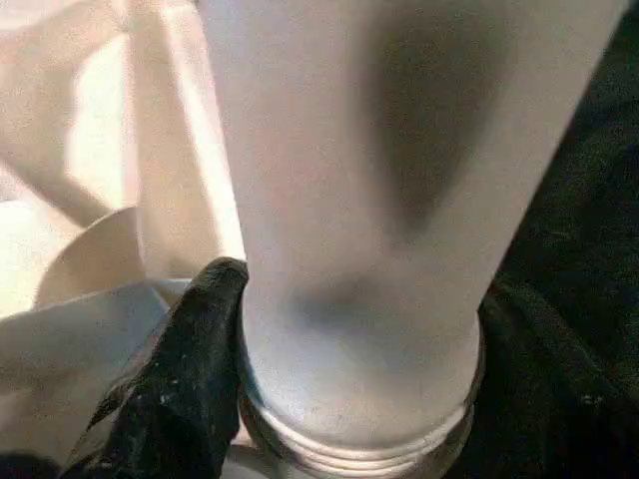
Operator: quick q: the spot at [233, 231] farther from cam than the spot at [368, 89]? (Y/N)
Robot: Y
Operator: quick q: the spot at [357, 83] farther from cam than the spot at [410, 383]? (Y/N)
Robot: N
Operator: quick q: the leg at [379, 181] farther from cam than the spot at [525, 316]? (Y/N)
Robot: N
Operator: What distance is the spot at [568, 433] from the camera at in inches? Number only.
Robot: 2.4
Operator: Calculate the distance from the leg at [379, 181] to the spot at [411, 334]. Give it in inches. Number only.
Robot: 1.1
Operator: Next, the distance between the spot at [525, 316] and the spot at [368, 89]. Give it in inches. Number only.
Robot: 2.2
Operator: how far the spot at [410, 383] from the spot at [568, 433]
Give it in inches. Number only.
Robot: 1.0
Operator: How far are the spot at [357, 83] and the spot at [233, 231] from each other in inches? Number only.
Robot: 5.3
